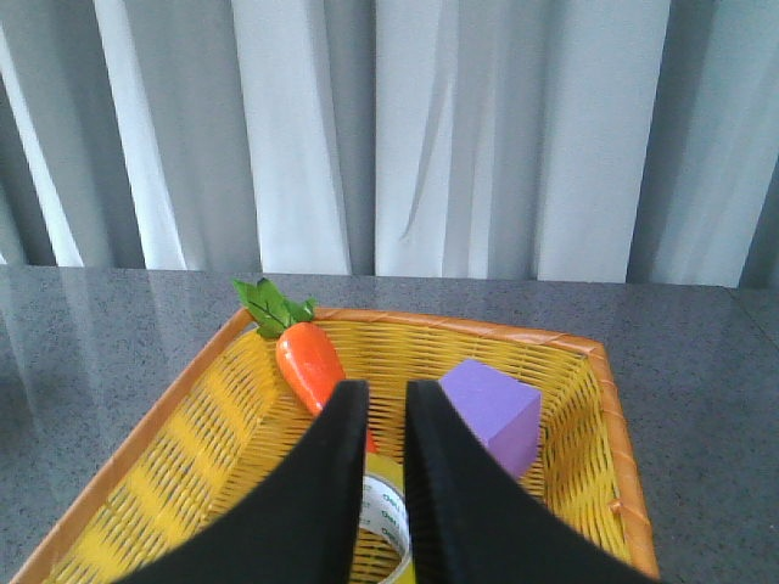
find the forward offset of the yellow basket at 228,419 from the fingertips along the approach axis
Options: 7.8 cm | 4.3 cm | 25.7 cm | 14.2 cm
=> 25.7 cm
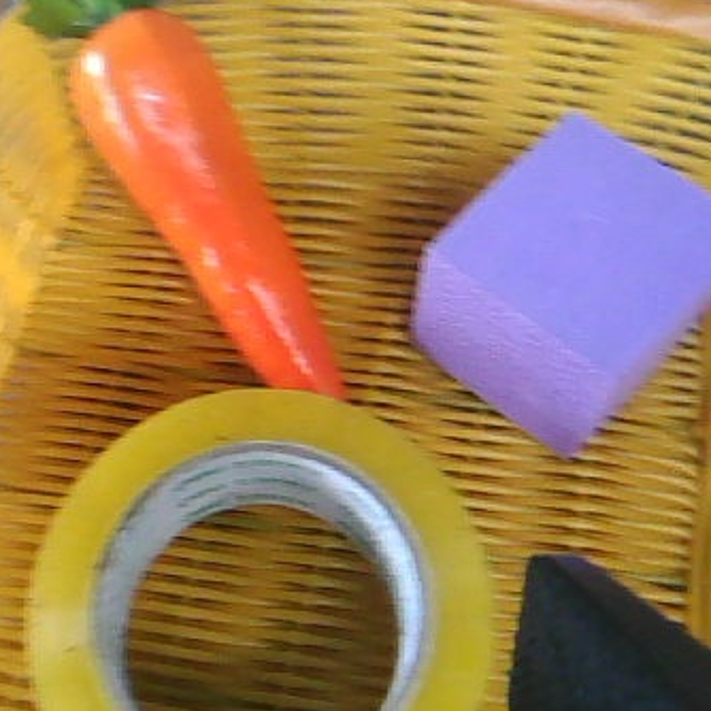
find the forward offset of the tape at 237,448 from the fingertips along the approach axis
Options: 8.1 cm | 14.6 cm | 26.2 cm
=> 14.6 cm
